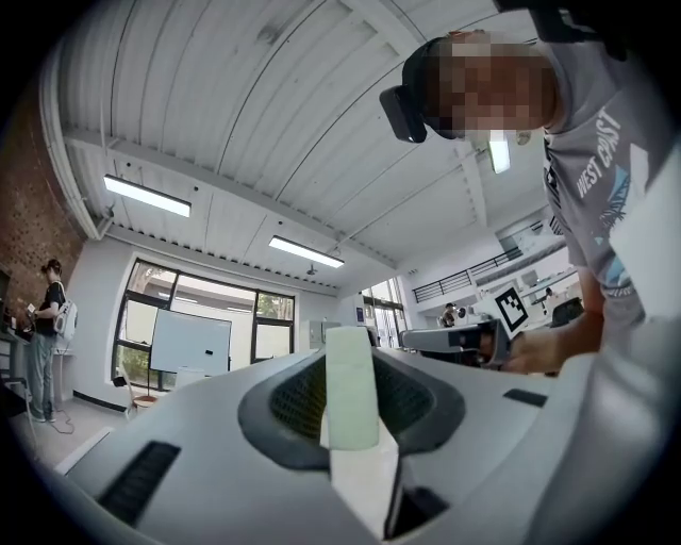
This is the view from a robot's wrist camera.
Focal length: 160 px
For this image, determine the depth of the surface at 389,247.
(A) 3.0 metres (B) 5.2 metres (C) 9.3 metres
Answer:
(A)
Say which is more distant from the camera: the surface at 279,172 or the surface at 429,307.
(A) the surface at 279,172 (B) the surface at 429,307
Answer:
(B)
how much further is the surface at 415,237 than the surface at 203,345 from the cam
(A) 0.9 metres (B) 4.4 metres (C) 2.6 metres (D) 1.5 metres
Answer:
(A)
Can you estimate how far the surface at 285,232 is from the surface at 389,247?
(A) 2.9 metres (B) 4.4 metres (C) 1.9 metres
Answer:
(C)
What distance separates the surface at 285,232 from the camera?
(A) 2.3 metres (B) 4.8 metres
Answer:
(A)
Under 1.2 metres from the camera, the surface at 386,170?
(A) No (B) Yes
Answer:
(A)
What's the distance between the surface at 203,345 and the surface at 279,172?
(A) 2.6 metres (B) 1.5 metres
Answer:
(A)
